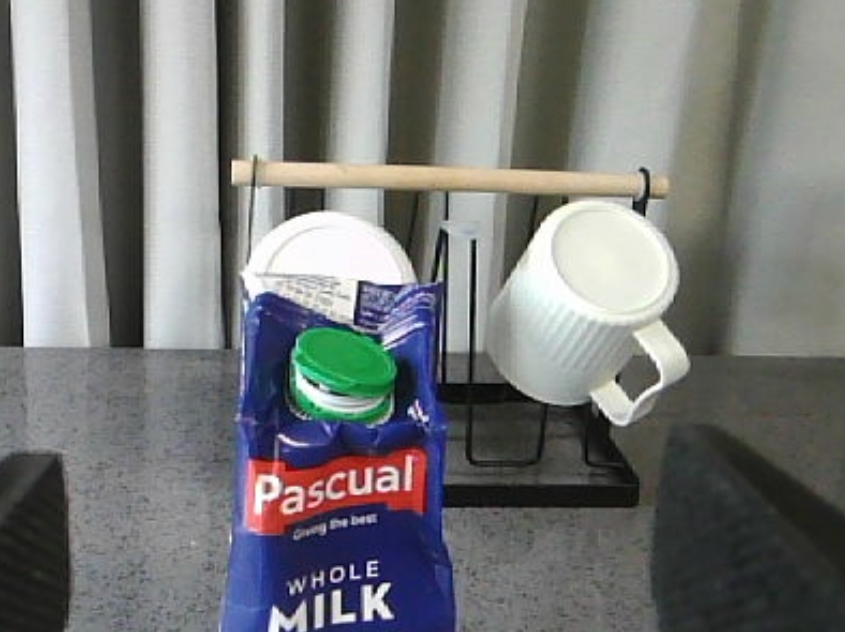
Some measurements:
Operator: Please tell me how far I should go up or down in the gripper's frame to center on the milk at 335,579. No need to be exact. Spell it out.
Robot: down by one hundred eighteen millimetres
Operator: sideways offset the milk at 335,579 vs gripper
No need to be exact. Spell it out.
Robot: left by eleven millimetres
Operator: Can you tell how far the milk at 335,579 is from the camera? No need to be exact. Spell it out.
Robot: two hundred ninety-four millimetres
